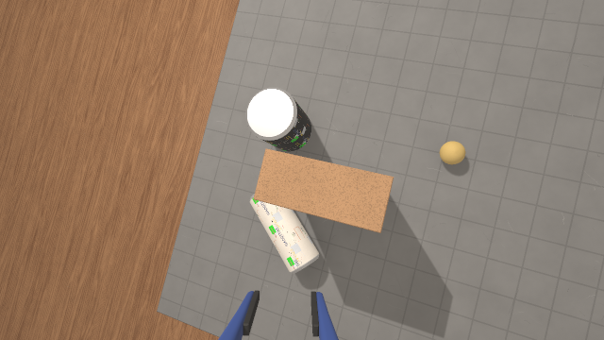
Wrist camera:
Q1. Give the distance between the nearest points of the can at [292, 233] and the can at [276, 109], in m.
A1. 0.057 meters

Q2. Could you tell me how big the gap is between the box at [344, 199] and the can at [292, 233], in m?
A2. 0.013 meters

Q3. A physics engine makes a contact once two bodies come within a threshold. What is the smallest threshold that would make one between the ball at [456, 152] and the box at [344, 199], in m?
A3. 0.089 meters

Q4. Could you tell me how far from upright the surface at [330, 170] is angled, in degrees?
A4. 90 degrees

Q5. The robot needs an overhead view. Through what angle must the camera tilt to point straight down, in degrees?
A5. 14 degrees

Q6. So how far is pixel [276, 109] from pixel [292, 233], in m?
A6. 0.182 meters

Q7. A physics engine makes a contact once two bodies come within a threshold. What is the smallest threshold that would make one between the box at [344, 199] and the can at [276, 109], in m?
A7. 0.033 meters

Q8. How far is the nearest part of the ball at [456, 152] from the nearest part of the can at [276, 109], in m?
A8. 0.198 meters

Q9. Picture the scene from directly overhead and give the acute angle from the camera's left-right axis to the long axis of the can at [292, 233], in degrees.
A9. 58 degrees

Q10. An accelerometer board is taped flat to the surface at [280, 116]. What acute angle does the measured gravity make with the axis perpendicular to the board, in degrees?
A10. 0 degrees

